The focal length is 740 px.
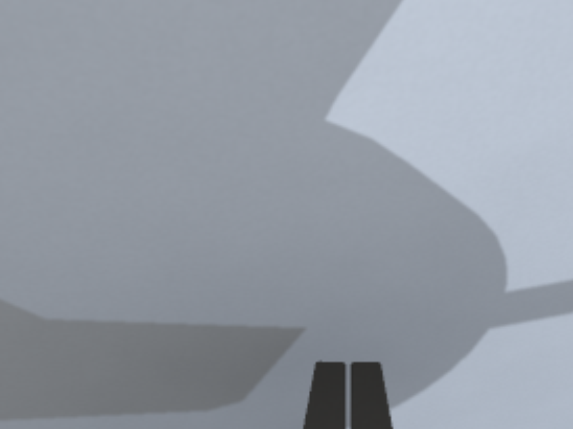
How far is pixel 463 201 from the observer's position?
0.305ft

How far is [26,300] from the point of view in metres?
0.09

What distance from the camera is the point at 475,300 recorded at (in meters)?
0.11

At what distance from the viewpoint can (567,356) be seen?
0.443ft
